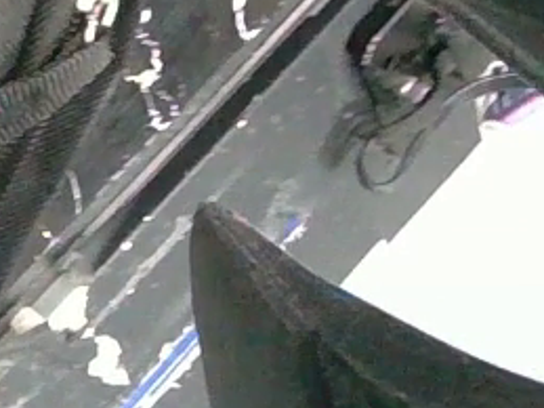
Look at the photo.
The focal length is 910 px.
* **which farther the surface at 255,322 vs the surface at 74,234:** surface at 74,234
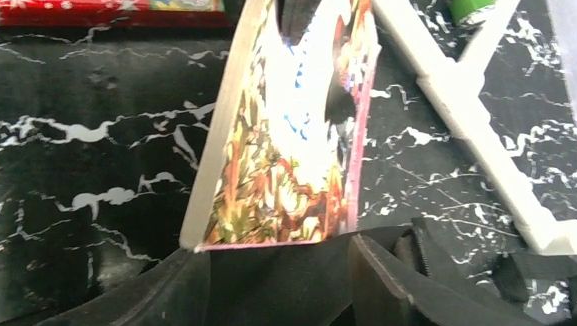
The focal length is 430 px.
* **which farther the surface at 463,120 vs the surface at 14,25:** surface at 463,120
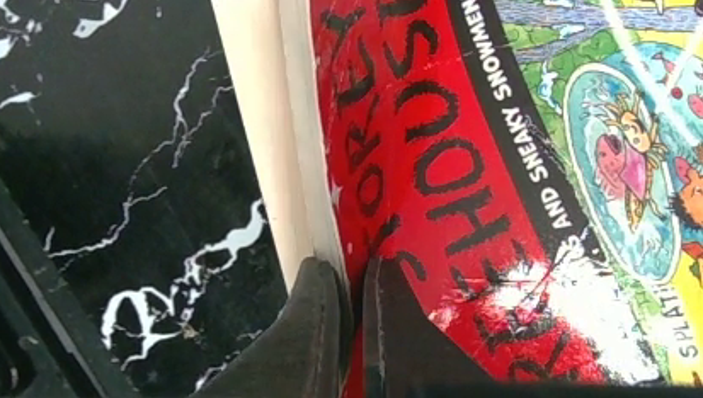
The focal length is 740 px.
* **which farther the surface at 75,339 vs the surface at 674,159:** surface at 75,339
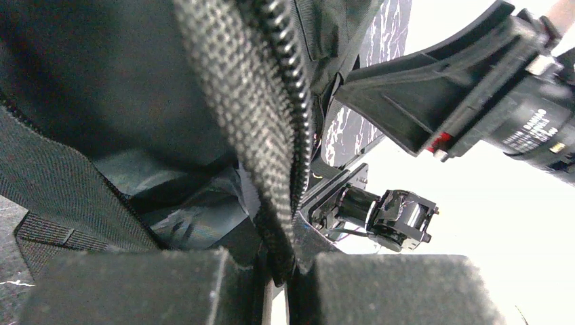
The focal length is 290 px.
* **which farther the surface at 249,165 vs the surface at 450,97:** surface at 450,97
